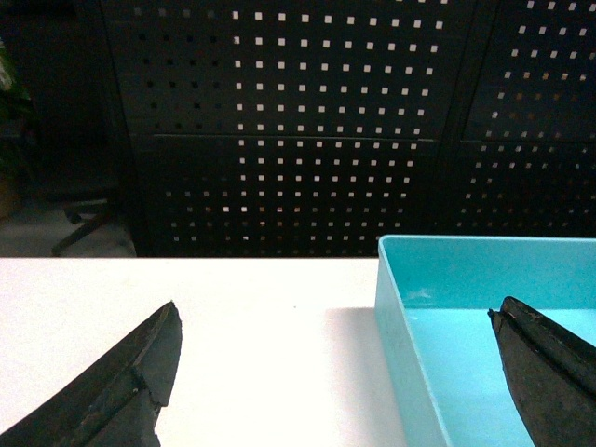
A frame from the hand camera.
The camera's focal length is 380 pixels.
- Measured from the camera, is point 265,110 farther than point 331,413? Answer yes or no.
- Yes
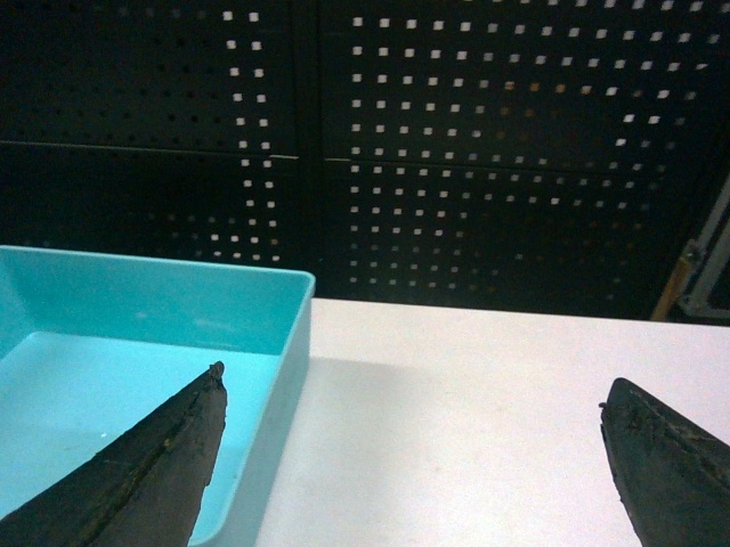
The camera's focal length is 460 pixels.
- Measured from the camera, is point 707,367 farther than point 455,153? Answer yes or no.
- No
